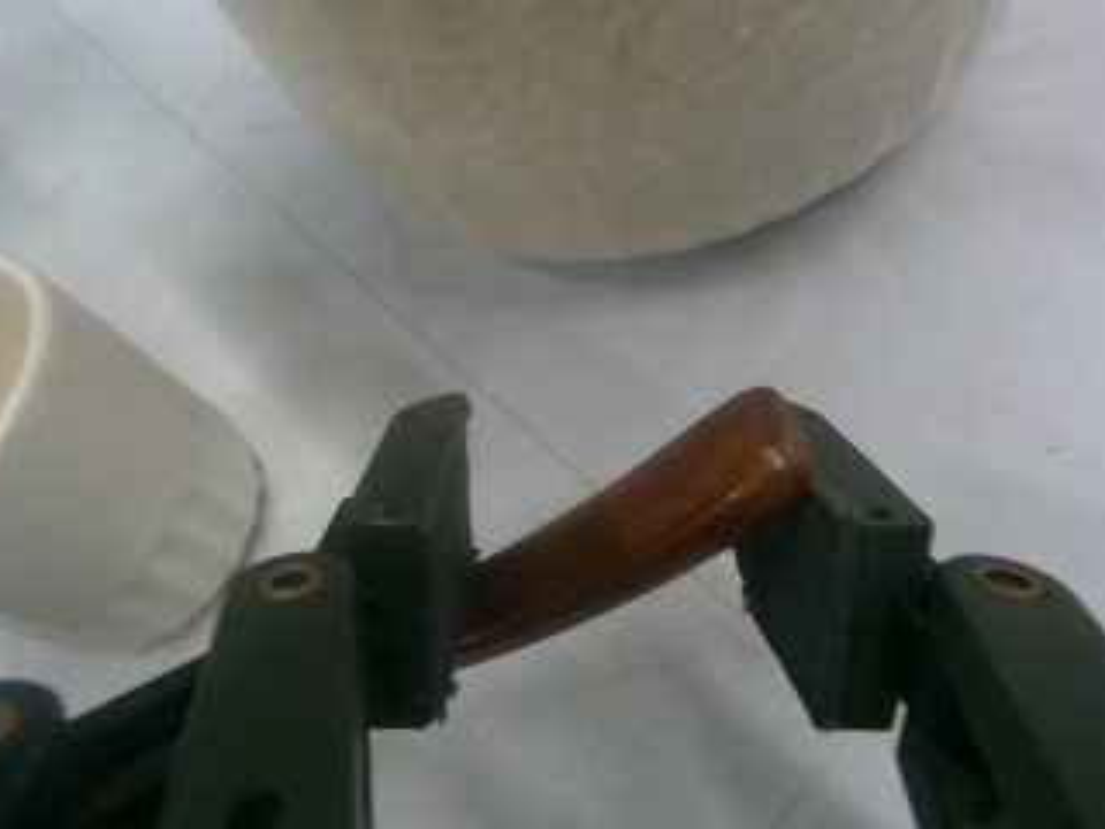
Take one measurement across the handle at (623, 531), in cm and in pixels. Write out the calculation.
Actual size ≈ 1.3 cm
Opposite edges: (598, 493), (659, 585)
Size in the image = √((659 − 598)² + (585 − 493)²) = 110 px
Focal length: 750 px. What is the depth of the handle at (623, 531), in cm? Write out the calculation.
Distance from the camera = focal length × actual size / size in the image = 750 × 1.3 / 110 = 8.9 cm
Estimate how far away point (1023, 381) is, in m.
0.142
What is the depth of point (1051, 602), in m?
0.065
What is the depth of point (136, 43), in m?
0.312
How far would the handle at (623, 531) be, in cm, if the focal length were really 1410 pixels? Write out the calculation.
Distance from the camera = focal length × actual size / size in the image = 1410 × 1.3 / 110 = 16.7 cm
